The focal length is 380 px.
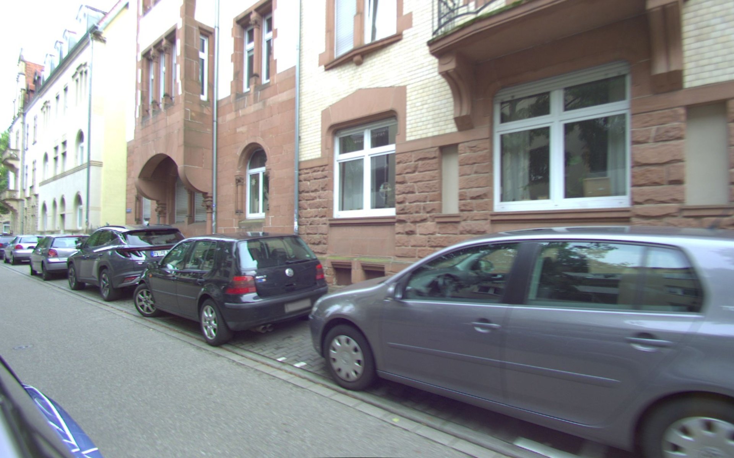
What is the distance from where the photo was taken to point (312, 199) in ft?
29.5

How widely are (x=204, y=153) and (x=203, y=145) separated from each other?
21cm

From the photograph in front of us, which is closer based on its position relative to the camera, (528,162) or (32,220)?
(528,162)

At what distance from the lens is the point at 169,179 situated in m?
14.4

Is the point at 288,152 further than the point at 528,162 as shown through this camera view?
Yes

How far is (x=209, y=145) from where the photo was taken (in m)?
11.9

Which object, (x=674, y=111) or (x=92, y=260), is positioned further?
(x=92, y=260)

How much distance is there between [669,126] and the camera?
4.70 meters

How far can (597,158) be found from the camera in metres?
9.99

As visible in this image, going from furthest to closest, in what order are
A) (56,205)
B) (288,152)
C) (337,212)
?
(56,205), (288,152), (337,212)

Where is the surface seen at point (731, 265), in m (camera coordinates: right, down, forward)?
(2.37, 0.23, 2.45)

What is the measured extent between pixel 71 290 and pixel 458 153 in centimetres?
1016

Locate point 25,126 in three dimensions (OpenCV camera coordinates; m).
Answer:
(-30.26, -8.84, 34.40)

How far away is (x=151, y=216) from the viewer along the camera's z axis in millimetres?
15254

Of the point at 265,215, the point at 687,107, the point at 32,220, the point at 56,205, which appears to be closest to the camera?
the point at 687,107

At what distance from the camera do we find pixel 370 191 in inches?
322

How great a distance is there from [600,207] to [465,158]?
6.99 ft

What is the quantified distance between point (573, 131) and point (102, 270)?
11.9 meters

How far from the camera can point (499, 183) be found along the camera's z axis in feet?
20.8

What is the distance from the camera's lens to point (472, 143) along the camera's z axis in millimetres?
6380

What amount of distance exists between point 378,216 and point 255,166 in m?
5.50

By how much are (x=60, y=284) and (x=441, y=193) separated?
11446 mm

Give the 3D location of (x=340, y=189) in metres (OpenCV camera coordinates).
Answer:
(-0.49, -0.87, 8.87)
